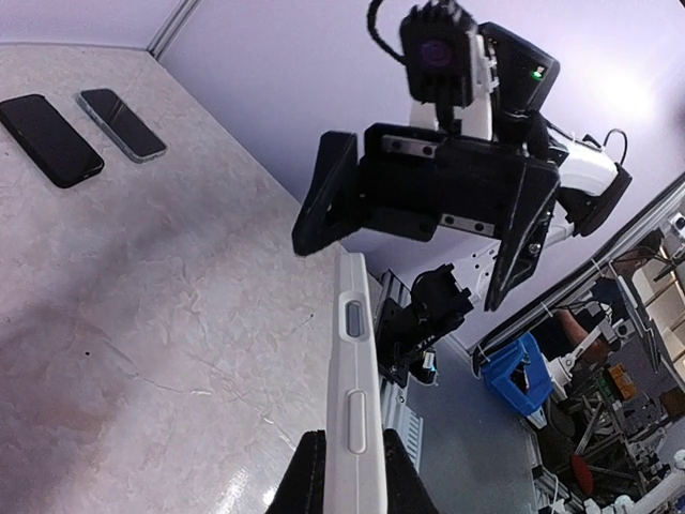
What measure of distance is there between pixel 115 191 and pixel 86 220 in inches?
2.59

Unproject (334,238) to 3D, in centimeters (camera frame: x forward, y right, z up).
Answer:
(21.2, -0.5, 1.1)

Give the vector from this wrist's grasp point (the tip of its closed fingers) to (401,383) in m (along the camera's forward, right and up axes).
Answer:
(0.432, 0.083, -0.133)

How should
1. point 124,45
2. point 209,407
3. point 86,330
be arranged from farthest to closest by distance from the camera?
point 124,45 > point 209,407 > point 86,330

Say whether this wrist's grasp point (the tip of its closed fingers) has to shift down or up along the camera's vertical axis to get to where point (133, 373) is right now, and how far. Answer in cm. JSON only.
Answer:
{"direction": "down", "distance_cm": 4.2}

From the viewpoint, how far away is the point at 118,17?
530mm

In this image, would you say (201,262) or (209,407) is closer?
(209,407)

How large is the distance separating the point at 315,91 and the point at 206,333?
0.53 meters

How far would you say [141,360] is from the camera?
0.28 meters

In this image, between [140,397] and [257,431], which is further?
[257,431]

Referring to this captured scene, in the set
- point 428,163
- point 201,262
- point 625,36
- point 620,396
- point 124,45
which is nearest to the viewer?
point 428,163

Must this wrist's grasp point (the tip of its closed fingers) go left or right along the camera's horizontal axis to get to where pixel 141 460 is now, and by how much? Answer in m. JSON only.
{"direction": "left", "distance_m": 0.147}

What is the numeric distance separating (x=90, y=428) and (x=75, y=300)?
0.11 metres

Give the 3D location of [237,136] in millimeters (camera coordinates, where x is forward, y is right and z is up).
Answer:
(757, -227, 258)

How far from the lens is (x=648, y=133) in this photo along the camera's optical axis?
57.0 centimetres

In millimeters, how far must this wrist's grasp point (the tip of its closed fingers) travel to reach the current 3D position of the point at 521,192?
141

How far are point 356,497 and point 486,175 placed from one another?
0.18m

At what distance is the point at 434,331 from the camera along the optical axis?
1.834 ft

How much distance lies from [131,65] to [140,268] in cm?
47.5

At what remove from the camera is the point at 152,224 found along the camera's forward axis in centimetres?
38.4

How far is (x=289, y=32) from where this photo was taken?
658 millimetres

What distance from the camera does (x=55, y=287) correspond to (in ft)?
0.81

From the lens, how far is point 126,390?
24.8 centimetres

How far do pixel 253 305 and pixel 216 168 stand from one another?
10.13 inches

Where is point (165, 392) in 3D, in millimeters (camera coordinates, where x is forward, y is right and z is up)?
(274, -146, -110)

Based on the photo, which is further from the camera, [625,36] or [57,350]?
[625,36]

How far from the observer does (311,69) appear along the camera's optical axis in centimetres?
67.8
